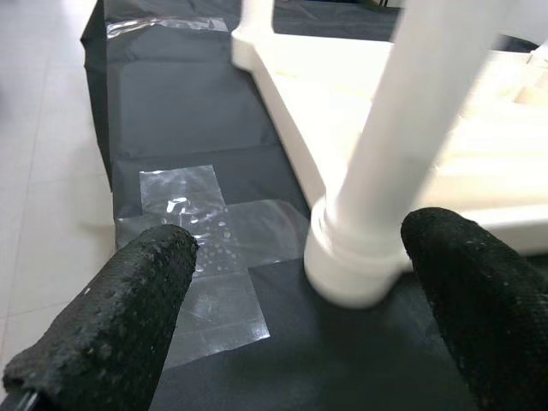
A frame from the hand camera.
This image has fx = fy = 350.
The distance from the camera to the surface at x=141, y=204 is 23.2 centimetres.
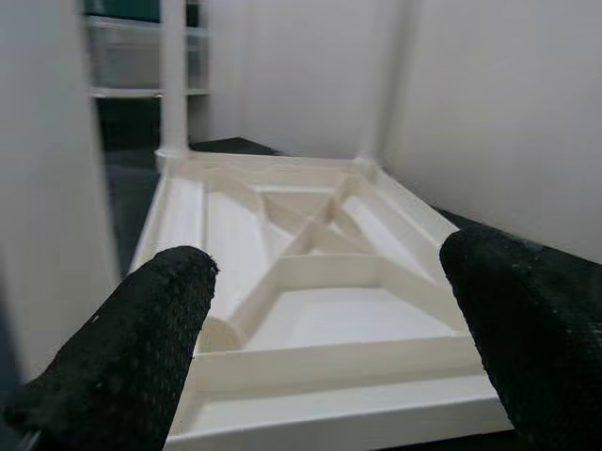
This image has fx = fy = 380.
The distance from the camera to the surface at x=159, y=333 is 6.9 centimetres.
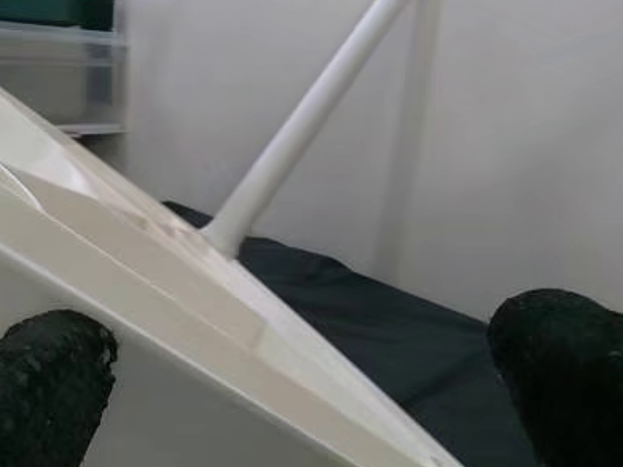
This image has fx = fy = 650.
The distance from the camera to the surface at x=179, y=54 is 90.6 centimetres.
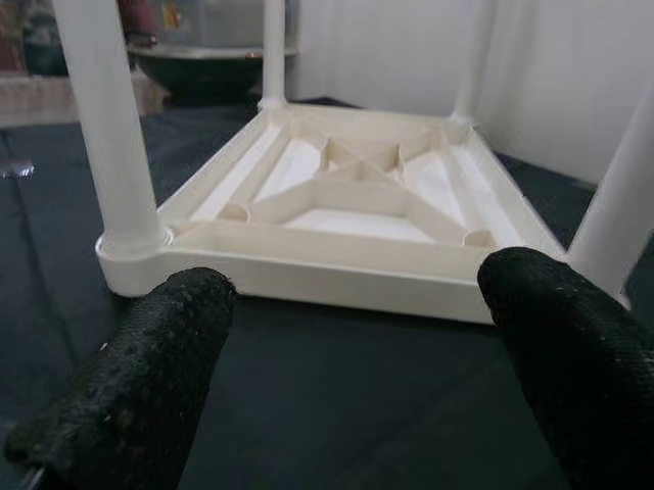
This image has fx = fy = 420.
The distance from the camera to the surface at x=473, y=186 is 47.1 centimetres.
